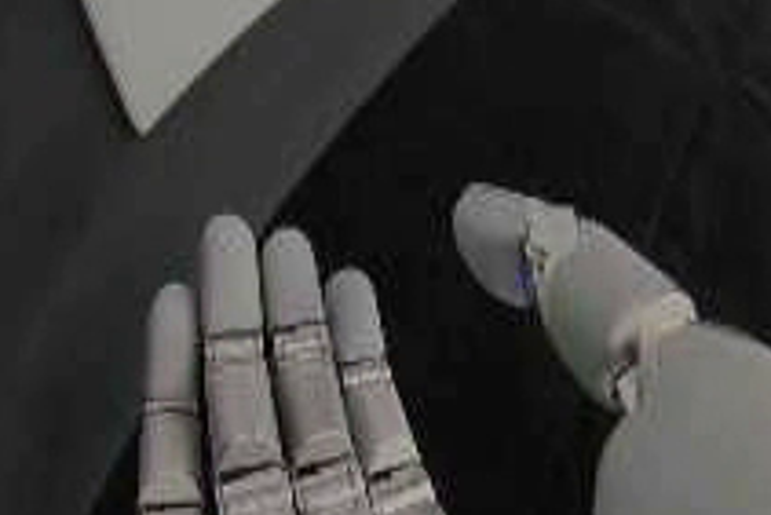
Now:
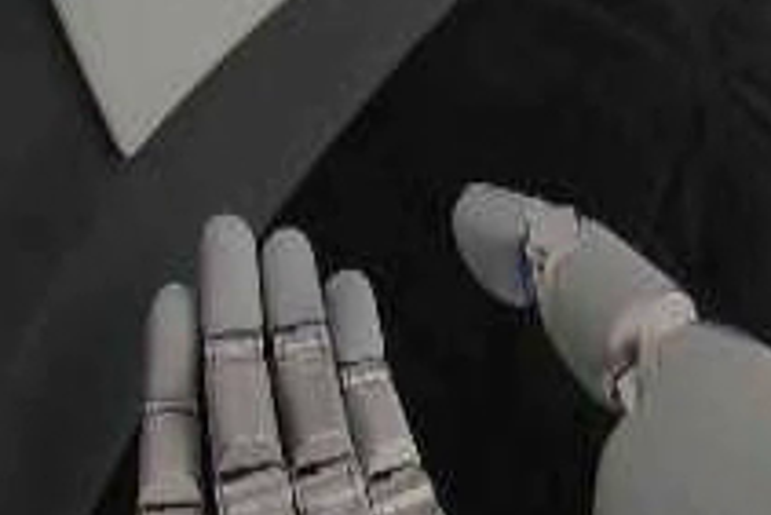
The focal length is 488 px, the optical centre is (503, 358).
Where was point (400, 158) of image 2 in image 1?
[406, 152]
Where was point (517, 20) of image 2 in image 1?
[524, 14]
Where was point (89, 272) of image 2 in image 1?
[97, 258]
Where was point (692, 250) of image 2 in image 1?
[698, 246]
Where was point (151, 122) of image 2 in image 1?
[167, 99]
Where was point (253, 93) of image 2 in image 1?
[262, 82]
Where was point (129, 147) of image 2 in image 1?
[144, 125]
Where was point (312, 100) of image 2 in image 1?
[320, 90]
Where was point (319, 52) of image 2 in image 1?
[328, 43]
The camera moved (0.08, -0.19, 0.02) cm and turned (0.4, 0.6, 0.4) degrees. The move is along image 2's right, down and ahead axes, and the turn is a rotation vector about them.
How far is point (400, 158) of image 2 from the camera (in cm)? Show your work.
In image 1: (406, 152)
Lens distortion: too large to triangulate
Depth ≈ 62.9 cm
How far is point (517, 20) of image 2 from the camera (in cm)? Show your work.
In image 1: (524, 14)
Lens distortion: too large to triangulate
Depth ≈ 75.1 cm
